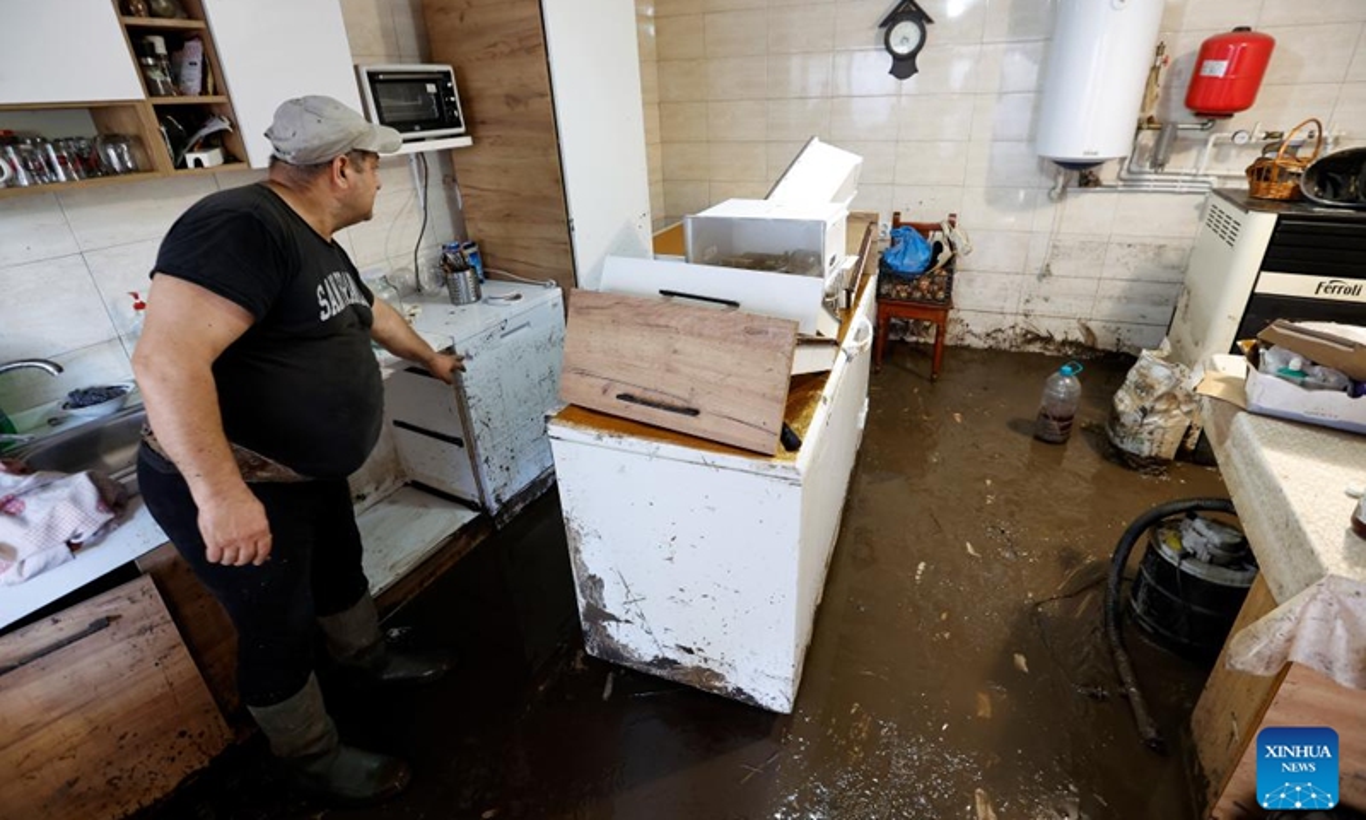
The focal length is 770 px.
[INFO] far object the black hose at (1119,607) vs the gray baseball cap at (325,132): black hose
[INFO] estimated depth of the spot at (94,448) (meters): 1.91
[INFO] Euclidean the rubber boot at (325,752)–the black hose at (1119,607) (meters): 2.04
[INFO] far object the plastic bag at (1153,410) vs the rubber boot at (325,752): plastic bag
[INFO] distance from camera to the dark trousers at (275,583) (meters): 1.55
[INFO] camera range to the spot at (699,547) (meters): 1.71
